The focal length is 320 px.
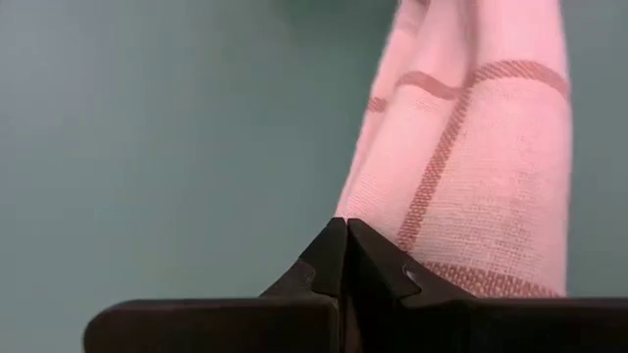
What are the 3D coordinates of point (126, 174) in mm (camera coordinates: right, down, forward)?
(-79, -2, 131)

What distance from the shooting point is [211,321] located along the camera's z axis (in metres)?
0.036

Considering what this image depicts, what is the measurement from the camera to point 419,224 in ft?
0.331

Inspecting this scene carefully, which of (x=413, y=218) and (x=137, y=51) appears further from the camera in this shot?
(x=137, y=51)

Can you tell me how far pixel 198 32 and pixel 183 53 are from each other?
1.2cm

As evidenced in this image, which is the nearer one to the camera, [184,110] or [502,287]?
[502,287]

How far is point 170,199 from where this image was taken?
0.415 feet

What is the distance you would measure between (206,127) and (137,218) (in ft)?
0.149

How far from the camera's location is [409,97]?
4.61 inches

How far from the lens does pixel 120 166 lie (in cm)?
13.3

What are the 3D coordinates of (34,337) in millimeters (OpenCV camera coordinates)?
(-103, 58, 116)

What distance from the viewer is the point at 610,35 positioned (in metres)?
0.128

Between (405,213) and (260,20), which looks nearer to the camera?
(405,213)

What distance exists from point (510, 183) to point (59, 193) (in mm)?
173

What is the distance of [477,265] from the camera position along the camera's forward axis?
3.64 inches

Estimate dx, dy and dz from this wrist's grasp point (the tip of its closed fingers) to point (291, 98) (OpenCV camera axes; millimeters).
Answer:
(-21, -53, 25)

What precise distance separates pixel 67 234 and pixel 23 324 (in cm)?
3.4

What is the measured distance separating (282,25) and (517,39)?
0.096 meters

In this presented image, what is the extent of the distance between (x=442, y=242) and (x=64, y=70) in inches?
7.21

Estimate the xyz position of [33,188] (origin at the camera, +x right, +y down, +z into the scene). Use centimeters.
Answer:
(-12.1, 0.4, 13.4)

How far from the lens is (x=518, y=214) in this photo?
9.9cm

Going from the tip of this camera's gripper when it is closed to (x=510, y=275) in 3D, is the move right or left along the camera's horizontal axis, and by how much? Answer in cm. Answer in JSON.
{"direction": "right", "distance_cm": 4.7}

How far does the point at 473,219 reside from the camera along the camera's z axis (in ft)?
0.321

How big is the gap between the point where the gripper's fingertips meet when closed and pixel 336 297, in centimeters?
5.2

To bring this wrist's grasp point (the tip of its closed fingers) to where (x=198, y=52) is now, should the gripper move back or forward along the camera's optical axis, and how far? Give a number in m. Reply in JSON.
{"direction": "forward", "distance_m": 0.035}
